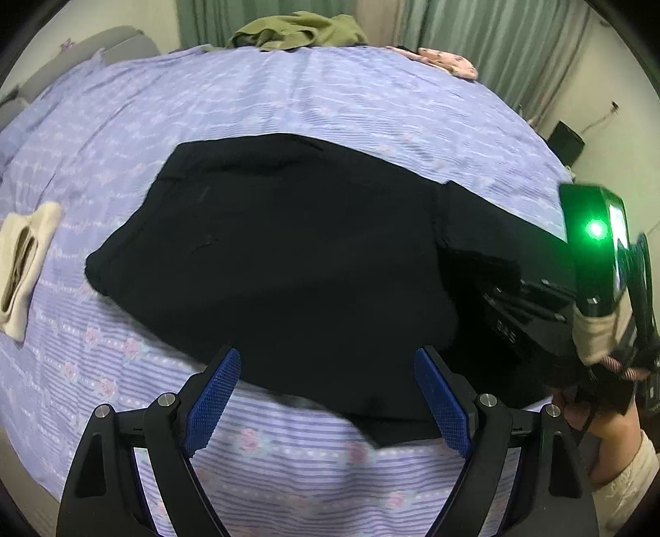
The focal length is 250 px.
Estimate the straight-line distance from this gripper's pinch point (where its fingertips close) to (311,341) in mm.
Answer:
50

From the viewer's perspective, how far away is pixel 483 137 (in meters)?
0.406

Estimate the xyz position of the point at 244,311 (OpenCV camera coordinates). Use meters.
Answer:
(-0.062, 0.023, 0.183)

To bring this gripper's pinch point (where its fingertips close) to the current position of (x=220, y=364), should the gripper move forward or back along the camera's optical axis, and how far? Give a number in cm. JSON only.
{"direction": "back", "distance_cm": 3.7}

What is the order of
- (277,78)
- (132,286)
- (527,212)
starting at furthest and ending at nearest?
(277,78), (527,212), (132,286)

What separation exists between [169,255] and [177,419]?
184mm

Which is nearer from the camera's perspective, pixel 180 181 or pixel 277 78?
pixel 180 181

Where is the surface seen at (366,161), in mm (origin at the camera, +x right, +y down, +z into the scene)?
(46, -140, 273)

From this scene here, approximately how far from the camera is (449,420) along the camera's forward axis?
7.3 cm

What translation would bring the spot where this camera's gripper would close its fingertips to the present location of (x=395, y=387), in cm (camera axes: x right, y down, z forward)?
(5.0, 4.4, 4.1)

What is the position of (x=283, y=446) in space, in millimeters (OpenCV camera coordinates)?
(-33, 125, 161)

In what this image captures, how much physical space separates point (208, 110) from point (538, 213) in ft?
2.035

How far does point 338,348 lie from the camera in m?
0.180

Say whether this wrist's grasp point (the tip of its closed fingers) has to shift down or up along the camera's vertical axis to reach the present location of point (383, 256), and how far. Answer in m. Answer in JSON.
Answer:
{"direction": "up", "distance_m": 0.057}

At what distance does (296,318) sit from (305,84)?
48.9cm

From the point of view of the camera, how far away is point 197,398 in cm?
7.2

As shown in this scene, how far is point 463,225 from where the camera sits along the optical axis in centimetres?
25.1

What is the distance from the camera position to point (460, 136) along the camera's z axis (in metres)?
0.381

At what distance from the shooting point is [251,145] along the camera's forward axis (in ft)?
0.847

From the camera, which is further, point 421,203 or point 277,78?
point 277,78

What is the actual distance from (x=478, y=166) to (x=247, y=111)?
40.0 cm

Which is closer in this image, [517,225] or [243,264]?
[243,264]

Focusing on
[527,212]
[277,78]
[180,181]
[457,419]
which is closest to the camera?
[457,419]

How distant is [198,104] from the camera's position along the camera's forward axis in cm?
35.5

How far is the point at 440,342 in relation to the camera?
7.53 inches

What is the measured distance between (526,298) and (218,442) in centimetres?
27.1

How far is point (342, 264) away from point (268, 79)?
0.486 meters
